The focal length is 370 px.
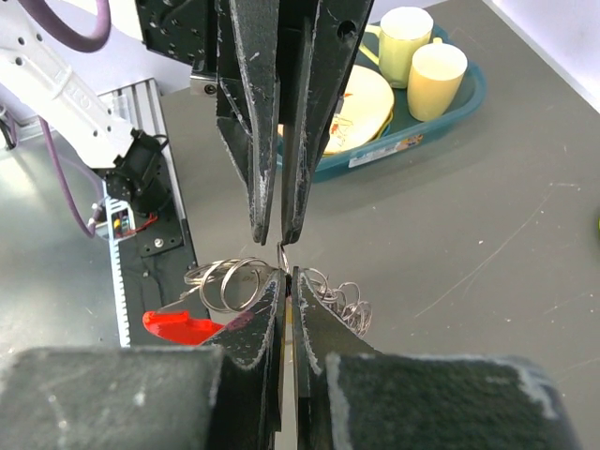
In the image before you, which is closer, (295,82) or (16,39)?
(295,82)

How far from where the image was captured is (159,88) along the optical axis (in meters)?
0.791

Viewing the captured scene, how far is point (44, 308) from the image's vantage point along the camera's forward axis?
1.803ft

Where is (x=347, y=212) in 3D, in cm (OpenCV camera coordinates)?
(7.4, -2.5, 57.5)

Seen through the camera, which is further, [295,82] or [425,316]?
[425,316]

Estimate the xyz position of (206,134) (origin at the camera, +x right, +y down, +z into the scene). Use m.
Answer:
(-0.173, -0.174, 0.680)

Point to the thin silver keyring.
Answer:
(282, 255)

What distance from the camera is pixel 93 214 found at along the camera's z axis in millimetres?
617

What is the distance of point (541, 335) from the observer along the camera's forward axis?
465 mm

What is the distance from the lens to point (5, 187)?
0.670 metres

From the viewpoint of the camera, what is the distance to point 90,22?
2.089 ft

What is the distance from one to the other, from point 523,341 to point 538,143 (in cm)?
33.0

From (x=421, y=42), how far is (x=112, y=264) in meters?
0.602

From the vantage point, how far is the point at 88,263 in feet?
1.896

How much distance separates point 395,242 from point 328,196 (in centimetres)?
12.8

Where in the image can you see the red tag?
(180, 325)

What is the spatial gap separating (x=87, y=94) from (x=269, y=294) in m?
0.426

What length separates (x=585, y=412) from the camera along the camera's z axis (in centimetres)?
42.2
